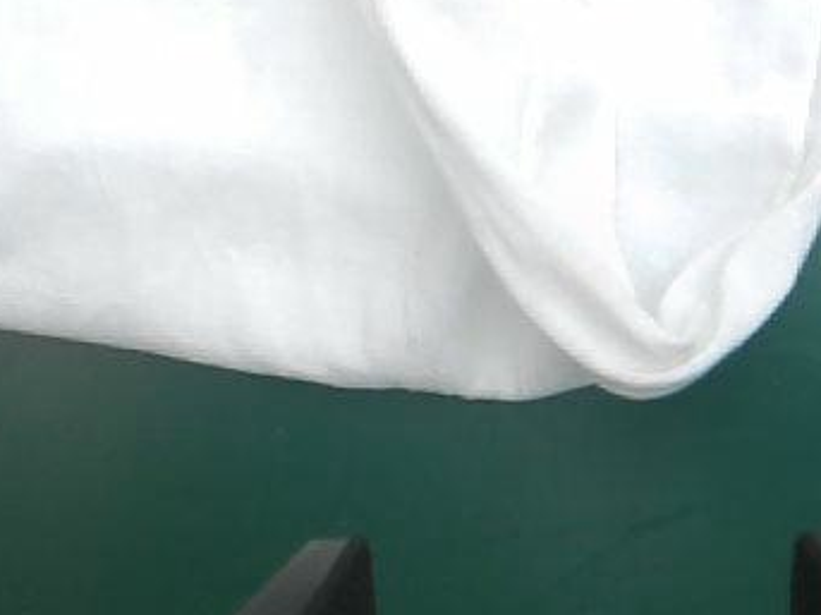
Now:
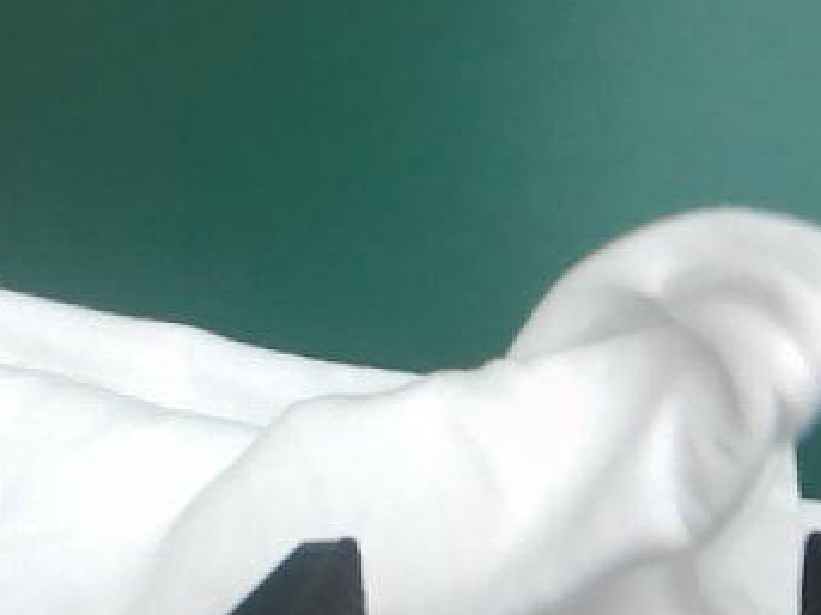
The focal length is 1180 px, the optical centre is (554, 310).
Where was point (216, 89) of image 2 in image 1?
out of view
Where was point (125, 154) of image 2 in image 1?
out of view
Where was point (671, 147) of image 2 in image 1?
out of view
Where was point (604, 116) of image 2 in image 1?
out of view
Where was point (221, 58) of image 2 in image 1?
out of view
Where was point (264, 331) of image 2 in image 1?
out of view
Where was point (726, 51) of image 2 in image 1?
out of view
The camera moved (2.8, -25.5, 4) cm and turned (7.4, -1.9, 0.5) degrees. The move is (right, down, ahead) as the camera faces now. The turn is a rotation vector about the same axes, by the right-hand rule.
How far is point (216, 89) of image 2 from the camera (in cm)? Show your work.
In image 1: out of view, so can't triangulate
Depth ≈ 20.0 cm
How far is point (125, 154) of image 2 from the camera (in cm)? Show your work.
In image 1: out of view, so can't triangulate
Depth ≈ 20.3 cm
